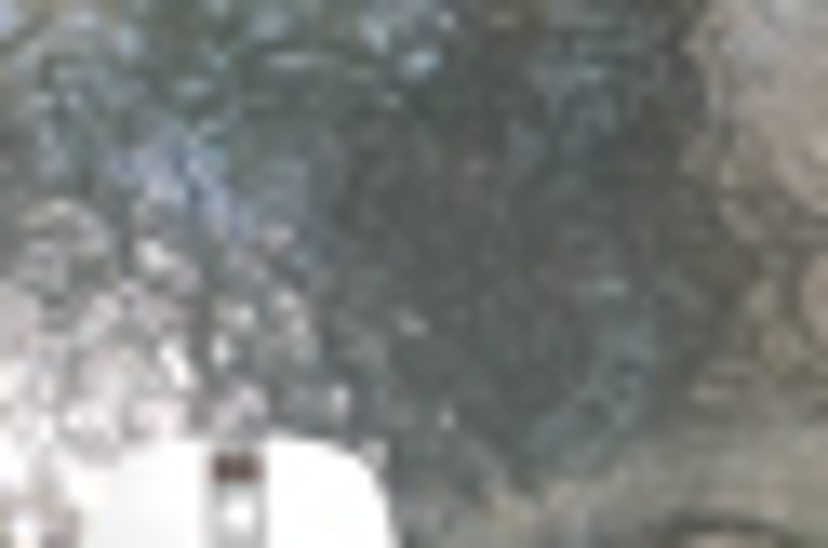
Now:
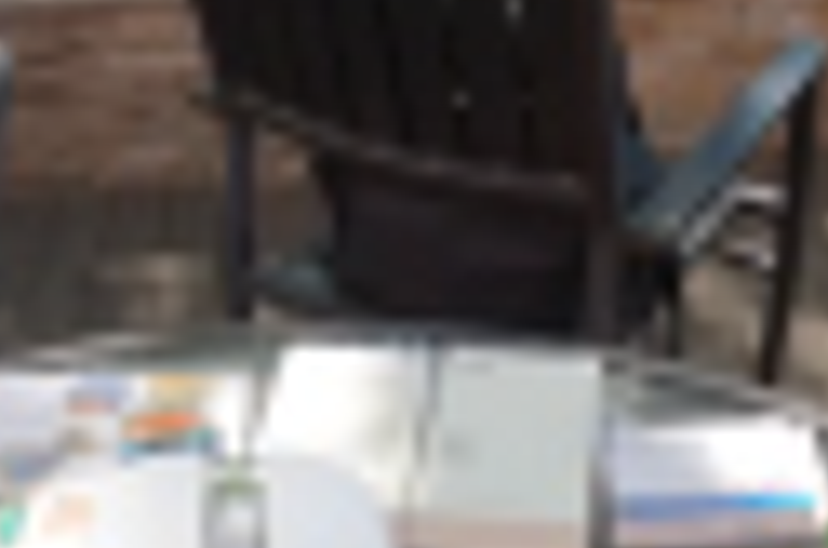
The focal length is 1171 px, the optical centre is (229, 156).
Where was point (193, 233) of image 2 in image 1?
out of view
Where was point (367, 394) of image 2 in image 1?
out of view
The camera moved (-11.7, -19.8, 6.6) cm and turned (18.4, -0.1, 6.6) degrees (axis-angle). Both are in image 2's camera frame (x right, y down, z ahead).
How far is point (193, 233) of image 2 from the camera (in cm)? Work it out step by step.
Same point in image 1: out of view, so can't triangulate
Depth: about 223.5 cm
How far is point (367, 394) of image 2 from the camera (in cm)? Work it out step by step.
Same point in image 1: out of view, so can't triangulate
Depth: about 53.5 cm
